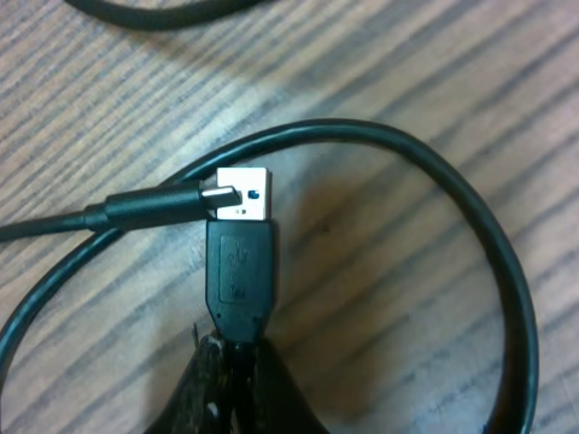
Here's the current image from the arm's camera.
<question>What distance is point 509,187 from the camera at (mm)? Answer in JSON.</question>
<answer>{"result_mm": 94}</answer>
<question>Range to point 87,239 (mm)? Answer in JSON.</question>
<answer>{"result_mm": 96}</answer>
<question>Estimate the camera's range to point 123,318. In mm, please. Answer in JSON.</question>
<answer>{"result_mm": 97}</answer>
<question>What is the distance between the camera and point 163,304 (mm)? Answer in JSON.</question>
<answer>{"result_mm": 97}</answer>
